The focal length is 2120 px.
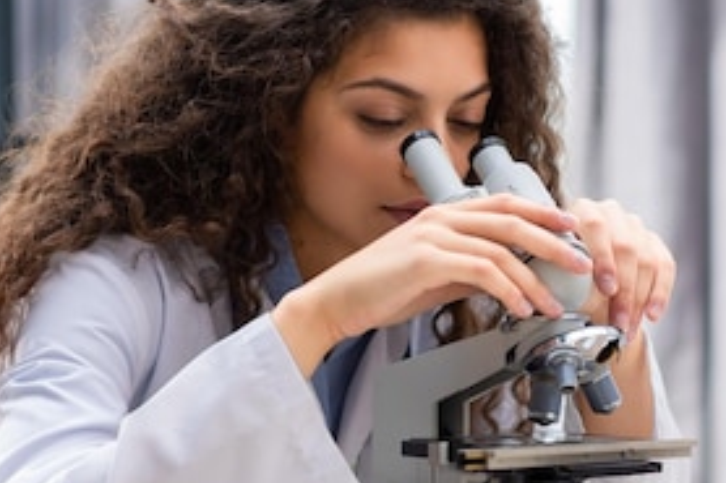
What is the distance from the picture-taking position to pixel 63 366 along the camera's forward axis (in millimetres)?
1605

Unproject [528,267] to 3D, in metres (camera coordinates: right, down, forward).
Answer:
(0.11, 0.02, 1.46)

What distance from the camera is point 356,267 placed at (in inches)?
58.1

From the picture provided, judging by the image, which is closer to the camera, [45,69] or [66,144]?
[66,144]

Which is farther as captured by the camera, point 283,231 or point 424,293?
point 283,231

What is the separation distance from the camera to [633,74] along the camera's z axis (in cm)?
292

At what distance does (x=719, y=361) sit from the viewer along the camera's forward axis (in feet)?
9.25

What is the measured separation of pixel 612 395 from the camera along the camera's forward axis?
1.53 m

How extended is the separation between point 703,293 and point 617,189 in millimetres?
191

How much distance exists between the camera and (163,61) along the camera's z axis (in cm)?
192

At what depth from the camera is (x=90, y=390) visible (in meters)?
1.60

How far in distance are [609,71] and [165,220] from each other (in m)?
1.24

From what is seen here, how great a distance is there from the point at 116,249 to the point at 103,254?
0.8 inches

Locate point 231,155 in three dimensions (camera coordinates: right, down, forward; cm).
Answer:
(-11, -7, 185)

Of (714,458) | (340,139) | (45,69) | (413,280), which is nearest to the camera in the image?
(413,280)

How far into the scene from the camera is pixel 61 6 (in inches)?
145

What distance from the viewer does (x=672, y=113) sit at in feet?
9.50

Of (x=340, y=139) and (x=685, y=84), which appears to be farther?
(x=685, y=84)

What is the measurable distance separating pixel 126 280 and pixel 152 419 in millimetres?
315

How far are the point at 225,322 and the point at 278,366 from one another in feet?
1.14

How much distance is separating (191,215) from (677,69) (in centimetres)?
122

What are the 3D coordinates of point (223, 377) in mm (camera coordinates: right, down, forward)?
(-95, 92, 1441)

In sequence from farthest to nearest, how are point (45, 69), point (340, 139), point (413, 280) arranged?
1. point (45, 69)
2. point (340, 139)
3. point (413, 280)
